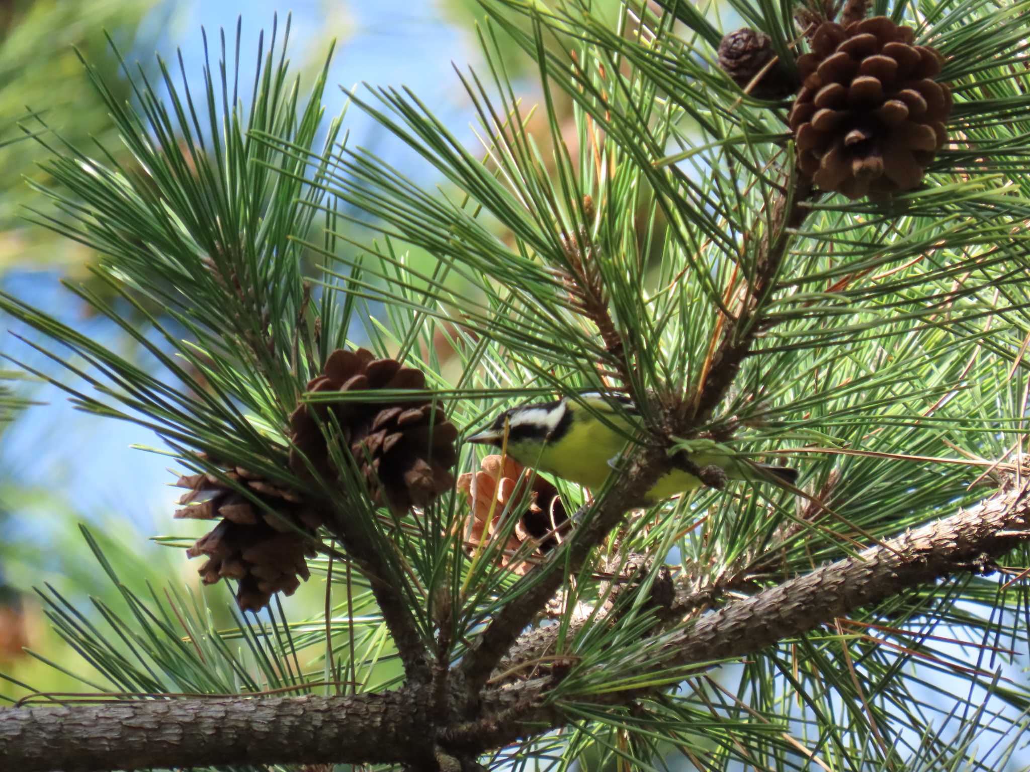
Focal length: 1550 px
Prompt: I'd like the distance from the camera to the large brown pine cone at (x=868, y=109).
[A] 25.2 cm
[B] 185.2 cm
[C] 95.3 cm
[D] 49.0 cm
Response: [D]

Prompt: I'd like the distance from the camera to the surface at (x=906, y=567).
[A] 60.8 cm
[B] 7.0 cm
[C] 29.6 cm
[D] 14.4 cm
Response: [A]

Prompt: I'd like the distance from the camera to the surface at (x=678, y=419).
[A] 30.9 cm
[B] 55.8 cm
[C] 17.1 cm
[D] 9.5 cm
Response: [B]

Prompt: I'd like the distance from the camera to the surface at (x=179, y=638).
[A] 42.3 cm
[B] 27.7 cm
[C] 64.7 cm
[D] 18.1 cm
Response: [C]

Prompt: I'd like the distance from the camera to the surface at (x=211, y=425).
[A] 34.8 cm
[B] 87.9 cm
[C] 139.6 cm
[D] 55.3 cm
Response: [D]

